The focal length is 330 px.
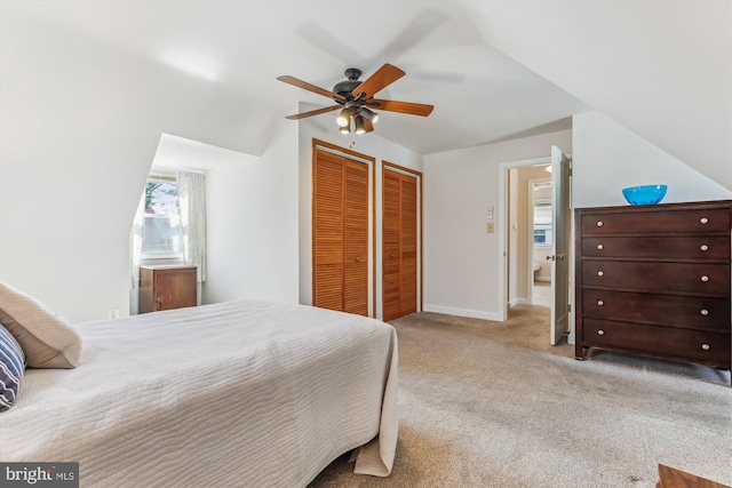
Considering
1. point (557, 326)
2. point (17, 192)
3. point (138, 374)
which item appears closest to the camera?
point (138, 374)

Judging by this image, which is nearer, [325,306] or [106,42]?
[106,42]

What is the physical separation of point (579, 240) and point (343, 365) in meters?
2.63

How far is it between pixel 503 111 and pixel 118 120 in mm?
3488

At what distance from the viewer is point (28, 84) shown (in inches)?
83.0

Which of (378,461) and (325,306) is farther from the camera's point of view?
(325,306)

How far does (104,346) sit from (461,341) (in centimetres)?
317

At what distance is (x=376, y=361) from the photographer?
1615 millimetres

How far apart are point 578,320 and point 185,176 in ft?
15.5

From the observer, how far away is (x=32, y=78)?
2102 mm

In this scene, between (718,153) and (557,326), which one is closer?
(718,153)

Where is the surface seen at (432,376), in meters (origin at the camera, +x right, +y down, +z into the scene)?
(0.53, 1.05, 2.64)

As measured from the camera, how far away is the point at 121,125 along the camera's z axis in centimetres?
262

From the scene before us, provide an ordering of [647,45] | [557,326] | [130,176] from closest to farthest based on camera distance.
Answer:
[647,45] < [130,176] < [557,326]

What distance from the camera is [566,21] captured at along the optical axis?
1.45 meters

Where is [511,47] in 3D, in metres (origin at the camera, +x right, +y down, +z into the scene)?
(0.93, -1.25, 2.12)

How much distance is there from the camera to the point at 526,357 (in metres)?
3.08

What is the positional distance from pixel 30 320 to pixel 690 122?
287 cm

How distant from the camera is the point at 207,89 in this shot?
9.11 ft

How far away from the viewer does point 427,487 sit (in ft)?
4.70

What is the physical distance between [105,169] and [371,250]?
111 inches

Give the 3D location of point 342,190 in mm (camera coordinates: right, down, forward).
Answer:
(-276, -633, 3912)

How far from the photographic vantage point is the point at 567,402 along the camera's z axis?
7.19 ft
